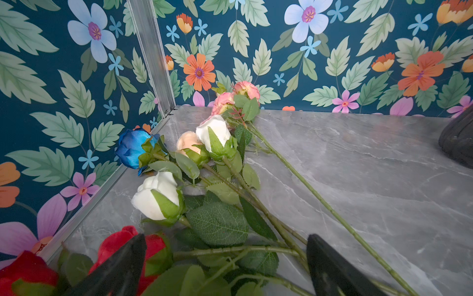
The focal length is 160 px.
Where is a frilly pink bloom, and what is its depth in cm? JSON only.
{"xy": [224, 100], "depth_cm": 35.1}
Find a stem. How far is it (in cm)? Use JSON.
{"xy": [399, 279], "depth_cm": 15.3}
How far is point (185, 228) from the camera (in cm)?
19.7
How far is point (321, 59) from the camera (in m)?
0.366
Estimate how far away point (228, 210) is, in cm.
18.7
